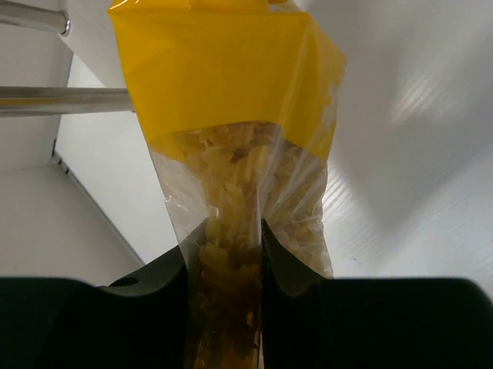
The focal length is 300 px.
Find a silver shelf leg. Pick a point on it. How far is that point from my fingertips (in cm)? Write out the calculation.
Where the fingertips would meet: pixel (234, 221), depth ≈ 14.9 cm
Silver shelf leg: pixel (19, 101), depth ≈ 24.3 cm
Forward = object depth - fingertip depth = 24.3 - 14.9 = 9.4 cm
Right of the fingertips ≈ -17.8 cm
Down from the fingertips ≈ -8.6 cm
Straight-line distance = √(forward² + right² + down²) = √(9.4² + (-17.8)² + (-8.6)²) = 21.9 cm
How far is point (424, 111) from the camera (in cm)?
25.3
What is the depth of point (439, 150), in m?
0.253
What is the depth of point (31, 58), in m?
0.481
